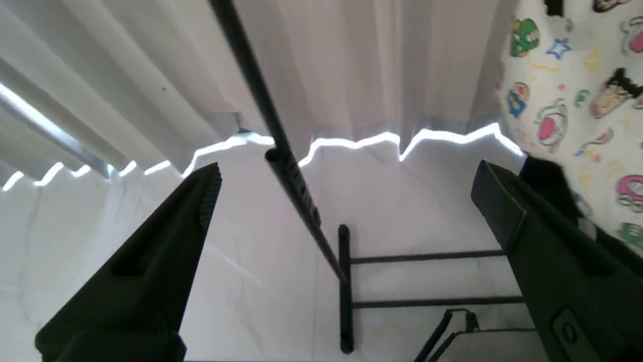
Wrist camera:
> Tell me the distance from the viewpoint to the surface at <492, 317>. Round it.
roughly 100 centimetres
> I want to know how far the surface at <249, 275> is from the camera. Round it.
roughly 119 centimetres
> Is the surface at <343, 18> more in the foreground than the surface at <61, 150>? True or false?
true
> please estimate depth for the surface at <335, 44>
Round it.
roughly 105 centimetres
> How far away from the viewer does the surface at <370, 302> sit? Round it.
roughly 108 centimetres
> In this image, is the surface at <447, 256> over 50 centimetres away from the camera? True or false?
true
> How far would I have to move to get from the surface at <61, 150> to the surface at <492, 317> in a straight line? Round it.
roughly 177 centimetres
